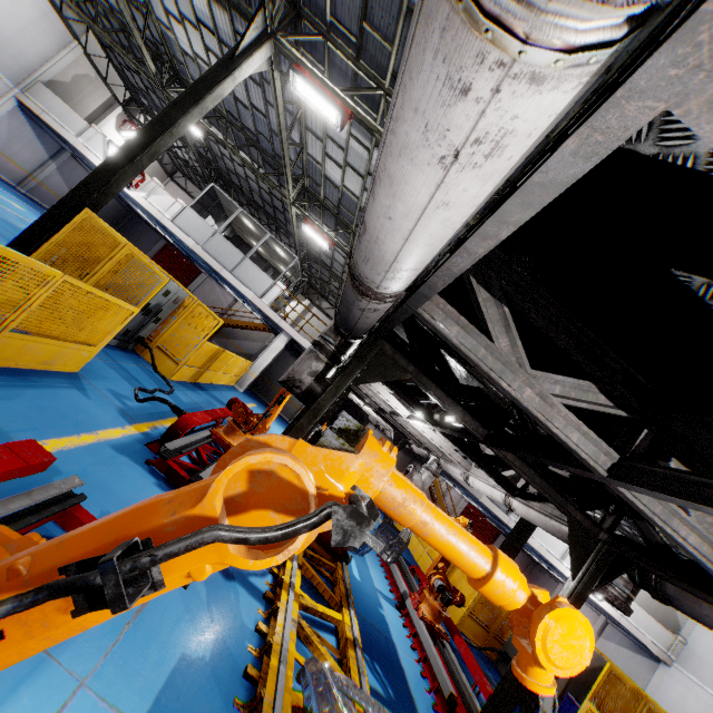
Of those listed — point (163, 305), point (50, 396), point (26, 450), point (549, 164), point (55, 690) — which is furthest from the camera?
point (163, 305)

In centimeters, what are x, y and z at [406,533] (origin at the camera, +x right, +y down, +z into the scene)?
(87, 311, 627)

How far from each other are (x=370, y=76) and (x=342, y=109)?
129cm

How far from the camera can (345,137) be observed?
11445 mm

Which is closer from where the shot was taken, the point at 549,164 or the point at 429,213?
the point at 549,164

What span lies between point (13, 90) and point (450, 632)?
96.0 ft

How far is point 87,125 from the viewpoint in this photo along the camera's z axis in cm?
1852

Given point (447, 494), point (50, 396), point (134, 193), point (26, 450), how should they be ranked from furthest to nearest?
point (447, 494) → point (134, 193) → point (50, 396) → point (26, 450)

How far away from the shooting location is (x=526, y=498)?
6402mm

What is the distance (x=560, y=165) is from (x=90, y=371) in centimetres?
801

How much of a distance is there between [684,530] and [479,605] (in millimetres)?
9958

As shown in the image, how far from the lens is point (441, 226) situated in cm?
147

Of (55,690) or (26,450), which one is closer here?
(55,690)

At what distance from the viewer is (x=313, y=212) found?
59.2 ft

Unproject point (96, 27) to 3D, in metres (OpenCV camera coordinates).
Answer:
(-11.48, -14.53, 15.73)

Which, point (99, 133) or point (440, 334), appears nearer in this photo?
point (440, 334)

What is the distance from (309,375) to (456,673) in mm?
6442

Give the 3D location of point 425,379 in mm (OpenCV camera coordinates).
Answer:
(902, 301, 4691)

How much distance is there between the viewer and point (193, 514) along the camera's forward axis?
39.2 inches

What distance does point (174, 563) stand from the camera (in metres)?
0.98

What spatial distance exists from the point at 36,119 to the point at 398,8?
23.1 metres

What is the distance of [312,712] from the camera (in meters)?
2.35

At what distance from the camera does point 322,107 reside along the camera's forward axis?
28.3 ft
